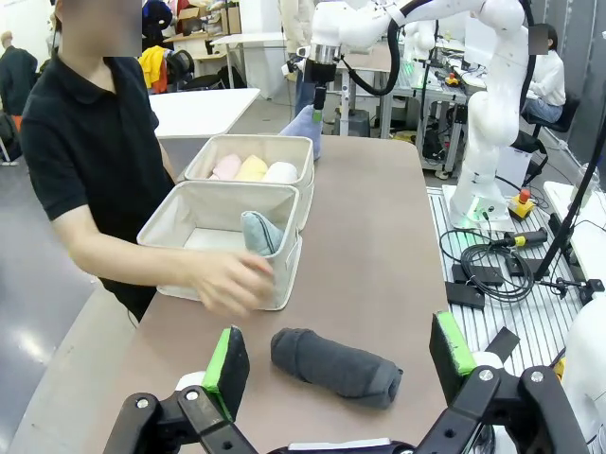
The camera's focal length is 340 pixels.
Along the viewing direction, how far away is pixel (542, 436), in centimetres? 6.1 centimetres
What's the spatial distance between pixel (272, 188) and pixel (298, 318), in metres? 0.273 metres
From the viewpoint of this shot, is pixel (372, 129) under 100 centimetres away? No
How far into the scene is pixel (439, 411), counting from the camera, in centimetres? 47.0 centimetres
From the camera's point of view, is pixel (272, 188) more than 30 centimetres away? Yes
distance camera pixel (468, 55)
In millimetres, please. 2219 millimetres
